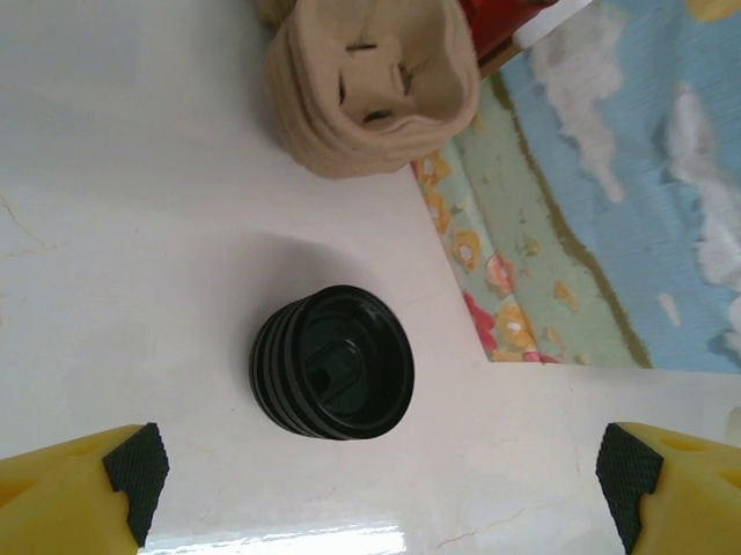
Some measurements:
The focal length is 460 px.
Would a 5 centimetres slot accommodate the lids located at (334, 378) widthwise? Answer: No.
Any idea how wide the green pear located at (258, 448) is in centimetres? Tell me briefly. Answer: The camera can't see the green pear from here.
